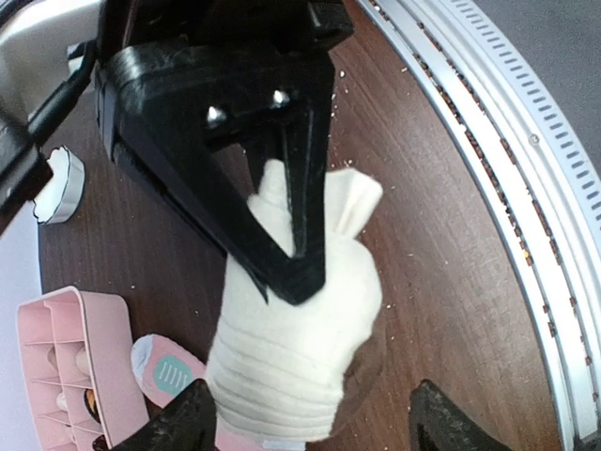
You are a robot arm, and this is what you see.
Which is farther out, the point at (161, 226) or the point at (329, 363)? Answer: the point at (161, 226)
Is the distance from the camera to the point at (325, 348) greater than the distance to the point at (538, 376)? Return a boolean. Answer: false
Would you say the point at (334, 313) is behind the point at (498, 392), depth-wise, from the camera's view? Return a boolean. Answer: false
